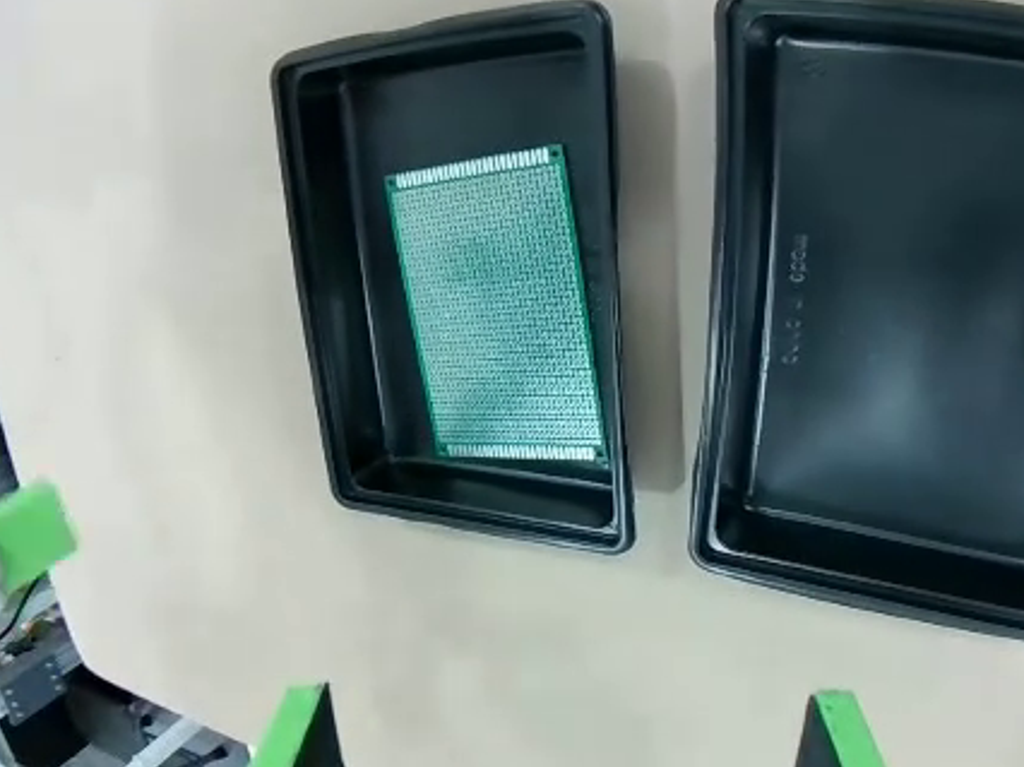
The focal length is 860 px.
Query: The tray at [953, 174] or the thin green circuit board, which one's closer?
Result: The tray
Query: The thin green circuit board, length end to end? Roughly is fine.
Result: 12 cm
